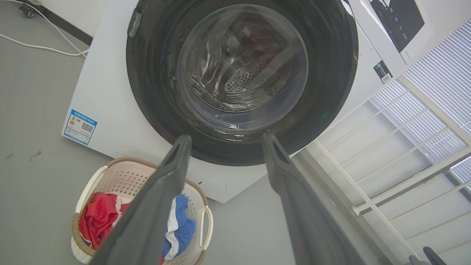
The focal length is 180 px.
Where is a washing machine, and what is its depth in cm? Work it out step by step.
Pixel: (221, 72)
Opposite edges: (71, 101), (363, 101)
Apparent size = 363 − 71 = 292 px
Physical size ≈ 76.2 cm
Depth = focal length × physical size / apparent size = 180 × 76.2 / 292 = 47.0 cm
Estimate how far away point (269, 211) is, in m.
0.96
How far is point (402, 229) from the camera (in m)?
1.82
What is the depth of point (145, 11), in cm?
31.6
